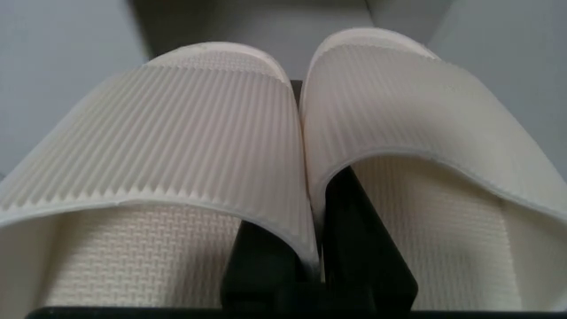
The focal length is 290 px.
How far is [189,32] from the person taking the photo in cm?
44.6

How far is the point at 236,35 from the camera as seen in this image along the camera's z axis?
0.456 m

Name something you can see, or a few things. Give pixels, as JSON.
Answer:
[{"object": "white slippers", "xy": [204, 124]}]
